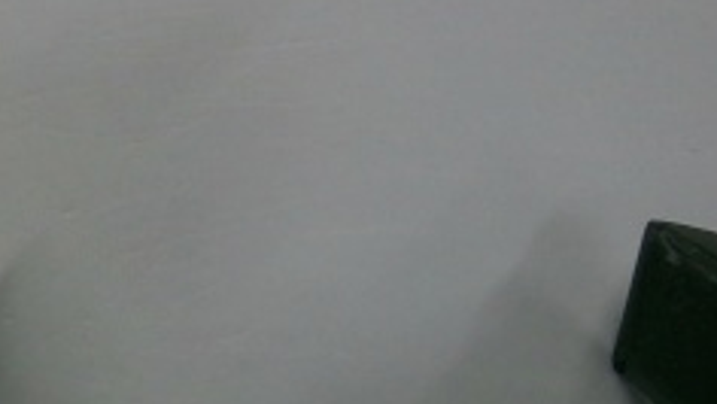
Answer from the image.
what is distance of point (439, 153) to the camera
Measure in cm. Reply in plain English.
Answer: Point (439, 153) lies at roughly 11.4 centimeters from the camera.
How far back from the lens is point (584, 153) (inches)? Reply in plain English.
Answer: The camera is separated from point (584, 153) by 4.7 inches.
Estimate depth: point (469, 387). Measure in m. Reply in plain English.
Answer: From the lens, point (469, 387) is about 0.095 meters away.
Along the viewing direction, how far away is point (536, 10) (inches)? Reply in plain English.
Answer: Seen from the camera, point (536, 10) lies at a depth of 5.2 inches.
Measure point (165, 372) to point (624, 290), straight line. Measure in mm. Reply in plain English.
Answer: The distance of point (165, 372) from point (624, 290) is about 70 millimeters.
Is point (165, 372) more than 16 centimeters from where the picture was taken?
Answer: nope
